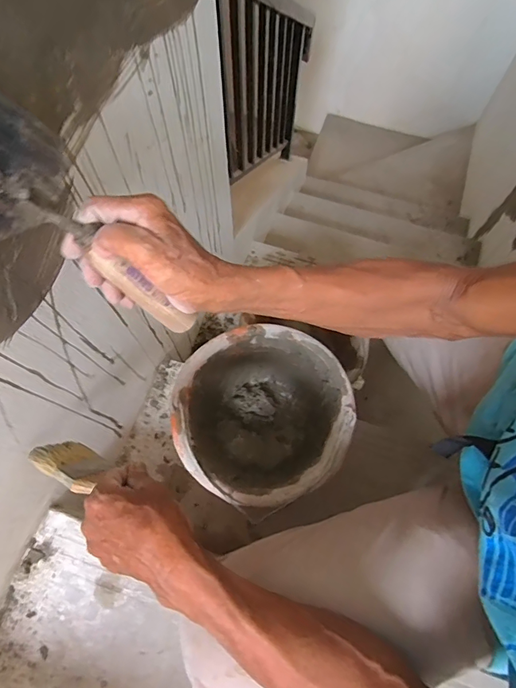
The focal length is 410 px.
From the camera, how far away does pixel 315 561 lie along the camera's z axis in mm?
390

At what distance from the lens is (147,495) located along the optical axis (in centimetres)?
35.2

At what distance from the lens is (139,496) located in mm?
350

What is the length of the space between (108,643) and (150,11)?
0.682m

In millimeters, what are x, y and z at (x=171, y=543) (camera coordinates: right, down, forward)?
(-67, 154, 316)

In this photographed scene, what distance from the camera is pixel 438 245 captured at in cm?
167.1

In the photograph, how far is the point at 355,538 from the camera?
40.3 centimetres

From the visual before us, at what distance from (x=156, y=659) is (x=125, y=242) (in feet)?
1.493

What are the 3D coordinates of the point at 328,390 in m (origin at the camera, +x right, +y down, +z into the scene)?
(0.106, 0.070, 0.612)

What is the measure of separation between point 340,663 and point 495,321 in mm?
286

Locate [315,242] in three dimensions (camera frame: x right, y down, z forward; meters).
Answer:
(0.211, -0.377, 1.510)

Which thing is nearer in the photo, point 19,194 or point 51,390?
point 19,194

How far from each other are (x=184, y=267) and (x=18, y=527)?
1.211 feet

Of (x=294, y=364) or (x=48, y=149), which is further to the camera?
(x=294, y=364)

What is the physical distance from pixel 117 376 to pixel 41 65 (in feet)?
1.265

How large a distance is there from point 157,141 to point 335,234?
3.553 feet

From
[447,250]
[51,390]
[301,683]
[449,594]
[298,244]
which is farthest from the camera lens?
[447,250]

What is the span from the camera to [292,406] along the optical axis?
70.6 cm

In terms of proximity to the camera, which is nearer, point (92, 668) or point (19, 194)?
point (19, 194)

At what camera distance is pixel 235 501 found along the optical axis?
533 millimetres

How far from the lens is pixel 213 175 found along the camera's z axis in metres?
0.759

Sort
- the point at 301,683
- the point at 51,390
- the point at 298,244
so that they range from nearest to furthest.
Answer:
the point at 301,683 < the point at 51,390 < the point at 298,244

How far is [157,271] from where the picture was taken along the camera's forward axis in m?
0.318
